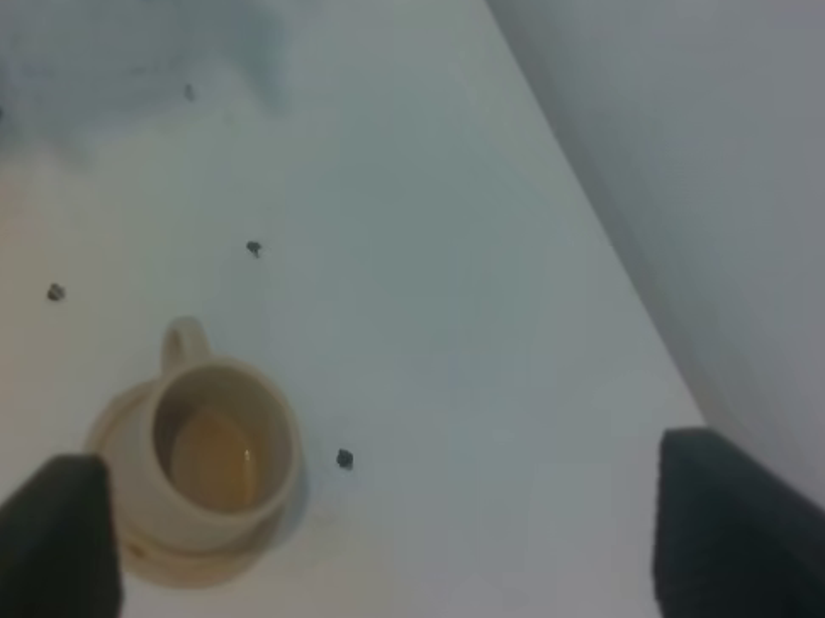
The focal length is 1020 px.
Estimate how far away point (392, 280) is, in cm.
46.6
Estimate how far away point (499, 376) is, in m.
0.468
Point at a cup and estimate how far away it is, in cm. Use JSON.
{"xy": [206, 455], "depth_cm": 35.3}
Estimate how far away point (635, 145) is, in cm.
57.0
